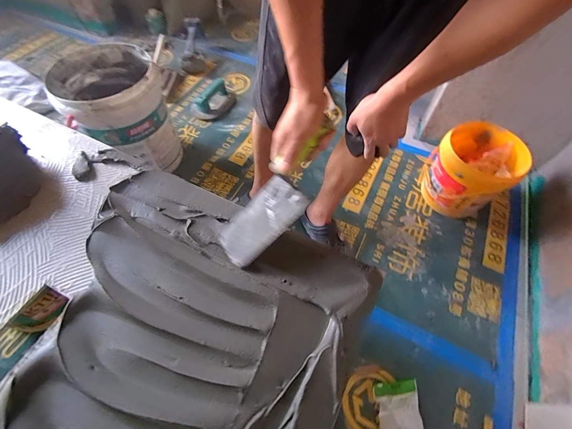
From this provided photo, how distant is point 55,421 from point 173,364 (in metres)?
0.157

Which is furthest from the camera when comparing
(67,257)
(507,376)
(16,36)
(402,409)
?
(16,36)

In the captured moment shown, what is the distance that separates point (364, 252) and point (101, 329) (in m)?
0.727

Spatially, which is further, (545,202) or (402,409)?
(545,202)

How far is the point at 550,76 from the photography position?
838mm

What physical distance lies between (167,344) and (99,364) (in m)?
0.100

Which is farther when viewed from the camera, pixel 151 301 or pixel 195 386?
pixel 151 301

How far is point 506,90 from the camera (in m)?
0.918

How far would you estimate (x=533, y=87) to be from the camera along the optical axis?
2.865 feet

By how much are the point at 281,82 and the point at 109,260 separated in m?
0.474

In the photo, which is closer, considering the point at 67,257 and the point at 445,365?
the point at 67,257

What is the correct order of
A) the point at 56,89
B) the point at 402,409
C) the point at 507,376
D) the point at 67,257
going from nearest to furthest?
the point at 67,257 < the point at 402,409 < the point at 507,376 < the point at 56,89

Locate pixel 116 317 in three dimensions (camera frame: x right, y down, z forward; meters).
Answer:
(-0.278, 0.169, 0.458)

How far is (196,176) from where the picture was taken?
1.077 metres

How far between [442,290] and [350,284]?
52.5 cm

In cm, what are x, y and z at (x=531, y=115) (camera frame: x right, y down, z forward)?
(80.0, -32.1, 90.7)

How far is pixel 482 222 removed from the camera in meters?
0.970

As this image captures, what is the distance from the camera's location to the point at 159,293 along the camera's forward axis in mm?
480

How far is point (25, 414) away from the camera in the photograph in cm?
37.9

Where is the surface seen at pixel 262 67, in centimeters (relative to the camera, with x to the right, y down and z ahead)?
(-4.8, -30.3, 57.6)

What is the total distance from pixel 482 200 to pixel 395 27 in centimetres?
70.0

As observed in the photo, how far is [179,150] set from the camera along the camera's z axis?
1.102 meters

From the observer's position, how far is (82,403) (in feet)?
1.302
